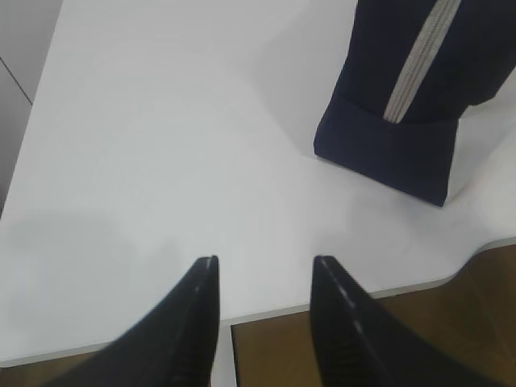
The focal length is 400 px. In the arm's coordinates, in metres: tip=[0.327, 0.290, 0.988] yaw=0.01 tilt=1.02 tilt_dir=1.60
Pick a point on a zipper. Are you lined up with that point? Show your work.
Zipper: pixel (418, 60)
Going straight down, the gripper lands: below the image
Offset right in the image ≈ 0.110 m
Offset up in the image ≈ 0.197 m
Image right, in the arm's axes = (cos(yaw), sin(yaw)) = (cos(0.01), sin(0.01)) = (1.000, 0.010)
Image up, in the arm's axes = (-sin(yaw), cos(yaw)) = (-0.010, 1.000)
Move = offset right * image right + offset up * image up = 0.110 * (1.000, 0.010) + 0.197 * (-0.010, 1.000) = (0.108, 0.198) m
Goal = tip + move = (0.327, 0.290) + (0.108, 0.198) = (0.435, 0.488) m
Distance to move = sqrt(0.108^2 + 0.198^2) = 0.226 m
Lined up (within 0.02 m)? 0.226 >= 0.02, so no
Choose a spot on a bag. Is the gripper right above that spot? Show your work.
Bag: pixel (399, 97)
Going straight down, the gripper lands: below the image
Offset right in the image ≈ 0.105 m
Offset up in the image ≈ 0.197 m
Image right, in the arm's axes = (cos(yaw), sin(yaw)) = (cos(0.01), sin(0.01)) = (1.000, 0.010)
Image up, in the arm's axes = (-sin(yaw), cos(yaw)) = (-0.010, 1.000)
Move = offset right * image right + offset up * image up = 0.105 * (1.000, 0.010) + 0.197 * (-0.010, 1.000) = (0.103, 0.198) m
Goal = tip + move = (0.327, 0.290) + (0.103, 0.198) = (0.430, 0.488) m
Distance to move = sqrt(0.103^2 + 0.198^2) = 0.223 m
Lined up (within 0.02 m)? 0.223 >= 0.02, so no
